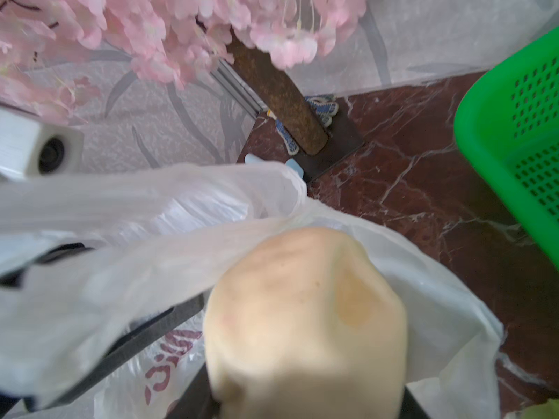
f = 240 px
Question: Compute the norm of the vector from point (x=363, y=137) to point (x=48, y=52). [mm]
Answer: 405 millimeters

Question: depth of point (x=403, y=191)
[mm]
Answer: 327 millimeters

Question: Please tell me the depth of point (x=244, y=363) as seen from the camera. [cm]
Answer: 6.4 centimeters

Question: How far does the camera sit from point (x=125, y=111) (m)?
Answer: 0.525 meters

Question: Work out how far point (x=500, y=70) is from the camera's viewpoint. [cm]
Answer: 21.1 centimeters

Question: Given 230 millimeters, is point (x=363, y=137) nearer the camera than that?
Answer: no

